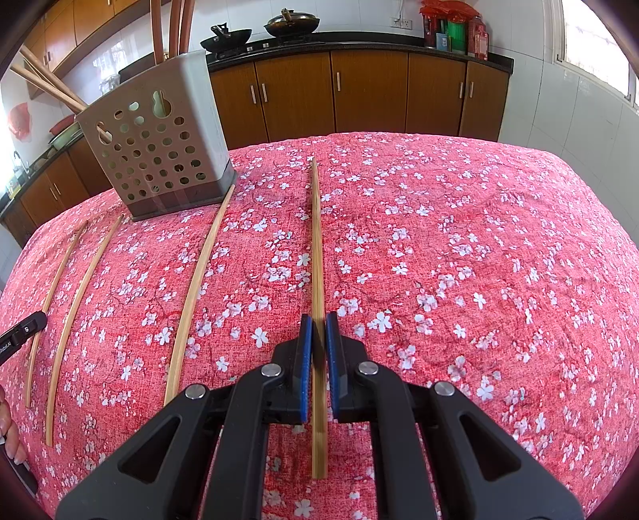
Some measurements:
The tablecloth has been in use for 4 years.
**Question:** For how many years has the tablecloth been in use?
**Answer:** The tablecloth has been in use for 4 years.

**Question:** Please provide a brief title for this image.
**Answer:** Gripper over chopsticks in a kitchen

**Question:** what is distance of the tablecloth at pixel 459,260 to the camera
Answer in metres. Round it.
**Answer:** 0.15 m

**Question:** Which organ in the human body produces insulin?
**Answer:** The pancreas

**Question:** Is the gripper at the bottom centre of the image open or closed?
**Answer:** Nearly closed, with a narrow gap

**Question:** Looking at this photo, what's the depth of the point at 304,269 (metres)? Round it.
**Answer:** 0.16 m

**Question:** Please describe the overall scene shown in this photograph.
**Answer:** The photograph shows a kitchen in which a table is covered by a red cloth with small white flowers. Several wooden chopsticks lie on the cloth, and a perforated utensil holder containing more sticks stands near the far edge. Dark gripper jaws extend from the bottom of the view, with brown cabinets and white tiled walls in the background.

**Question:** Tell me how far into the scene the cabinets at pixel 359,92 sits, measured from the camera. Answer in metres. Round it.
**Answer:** 1.09 m

